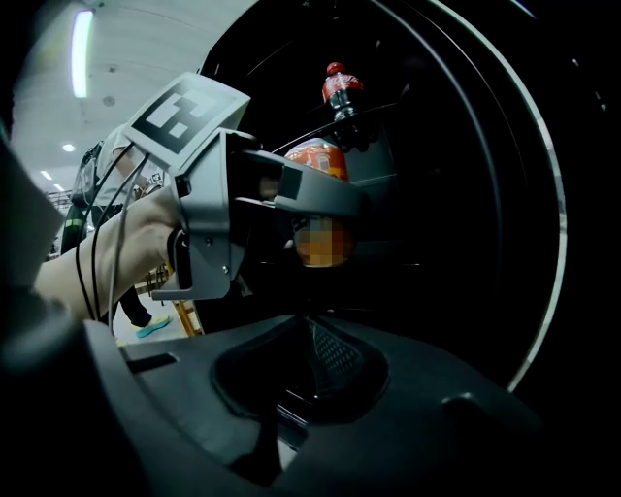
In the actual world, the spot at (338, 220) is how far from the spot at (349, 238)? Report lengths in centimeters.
About 2.1cm.

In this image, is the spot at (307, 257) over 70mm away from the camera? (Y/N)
Y.

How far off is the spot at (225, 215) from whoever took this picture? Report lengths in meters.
About 0.087m.

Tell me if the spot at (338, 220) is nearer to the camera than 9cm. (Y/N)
N.

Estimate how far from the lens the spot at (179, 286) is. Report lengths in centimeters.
About 9.9cm.

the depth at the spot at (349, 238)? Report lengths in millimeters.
About 138mm.

